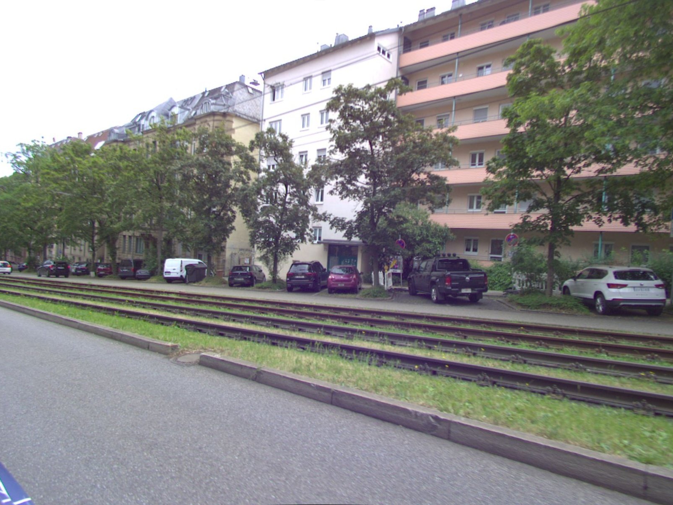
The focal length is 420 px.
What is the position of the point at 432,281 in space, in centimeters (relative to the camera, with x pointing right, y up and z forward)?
(410, -122, 1818)

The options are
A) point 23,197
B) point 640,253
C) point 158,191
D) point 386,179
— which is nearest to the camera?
point 386,179

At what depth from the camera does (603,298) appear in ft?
46.4

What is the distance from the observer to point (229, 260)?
38.6 meters

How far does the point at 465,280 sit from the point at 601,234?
37.1ft

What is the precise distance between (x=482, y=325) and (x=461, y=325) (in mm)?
1173

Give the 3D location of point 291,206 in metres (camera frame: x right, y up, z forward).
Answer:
(-2.93, 2.87, 26.99)

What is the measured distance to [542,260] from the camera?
52.2ft

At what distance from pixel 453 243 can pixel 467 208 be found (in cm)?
240

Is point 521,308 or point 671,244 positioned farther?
point 671,244

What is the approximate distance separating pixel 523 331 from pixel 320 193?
23.0 metres

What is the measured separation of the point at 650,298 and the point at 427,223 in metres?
12.6

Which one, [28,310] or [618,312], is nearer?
[28,310]

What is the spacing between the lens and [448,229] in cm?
2867

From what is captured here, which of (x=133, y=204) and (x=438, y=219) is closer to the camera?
(x=438, y=219)

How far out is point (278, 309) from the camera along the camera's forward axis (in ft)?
37.7

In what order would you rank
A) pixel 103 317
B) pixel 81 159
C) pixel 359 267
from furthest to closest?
pixel 81 159
pixel 359 267
pixel 103 317

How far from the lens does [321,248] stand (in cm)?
3005

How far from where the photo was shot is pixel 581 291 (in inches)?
616

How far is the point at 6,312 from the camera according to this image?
40.1ft

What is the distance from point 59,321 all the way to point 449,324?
29.3 feet

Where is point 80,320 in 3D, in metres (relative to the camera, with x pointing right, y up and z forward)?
(-5.99, -1.55, 9.65)

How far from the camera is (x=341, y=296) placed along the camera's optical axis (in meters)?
20.2
